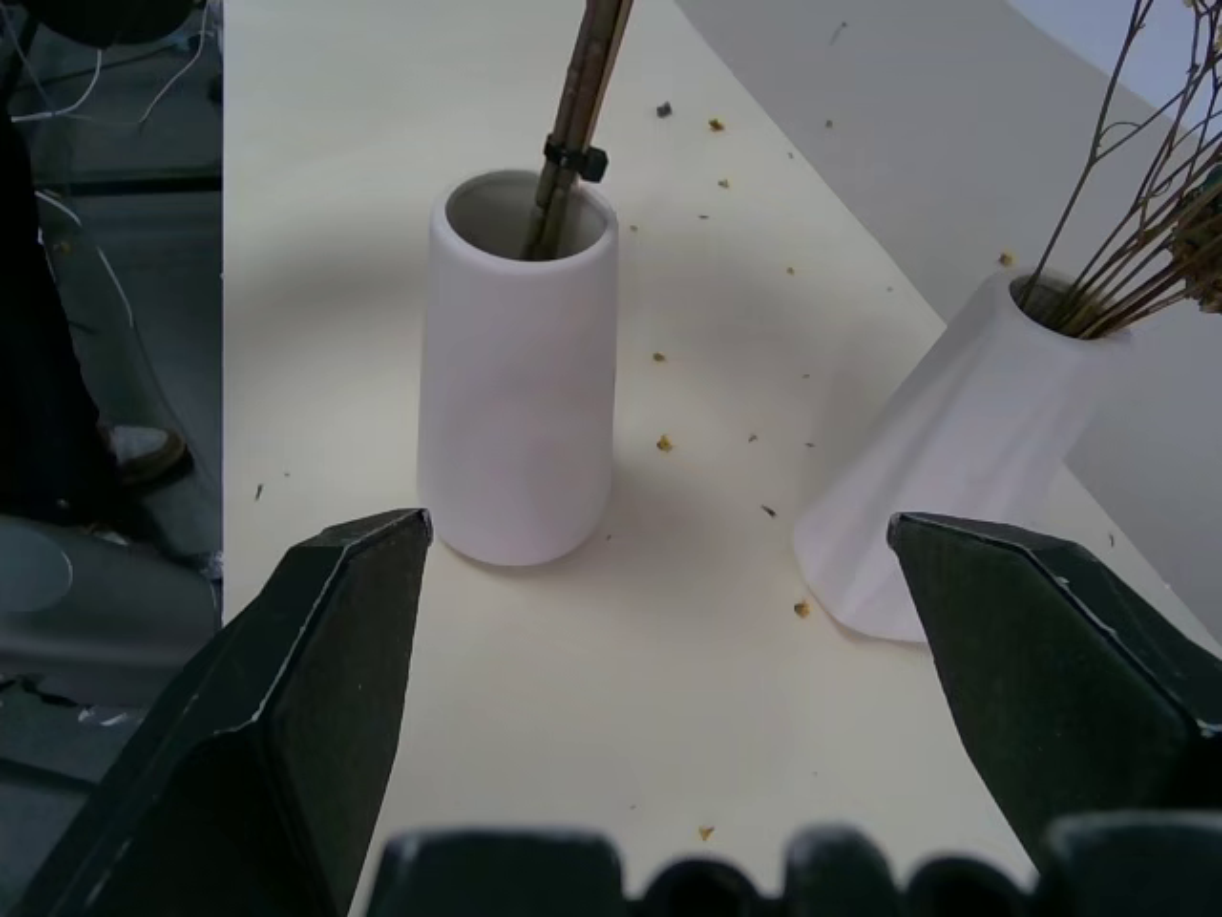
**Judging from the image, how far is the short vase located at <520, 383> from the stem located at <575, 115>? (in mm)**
79mm or so.

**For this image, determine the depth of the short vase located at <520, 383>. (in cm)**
23.5cm from the camera.

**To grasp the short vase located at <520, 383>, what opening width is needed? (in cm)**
That'd be about 6.4cm.

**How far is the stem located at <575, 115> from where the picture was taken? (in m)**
I'd estimate 0.203m.

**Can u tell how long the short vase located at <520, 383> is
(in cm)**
Probably 14.8cm.

